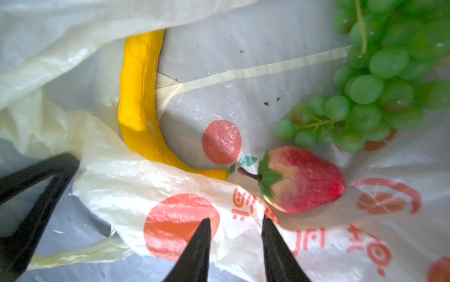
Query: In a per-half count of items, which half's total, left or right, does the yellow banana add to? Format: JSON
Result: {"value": "left"}
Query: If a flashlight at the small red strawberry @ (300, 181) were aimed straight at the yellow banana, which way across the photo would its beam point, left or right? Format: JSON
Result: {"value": "left"}
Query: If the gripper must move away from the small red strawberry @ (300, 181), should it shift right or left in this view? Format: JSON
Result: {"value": "left"}
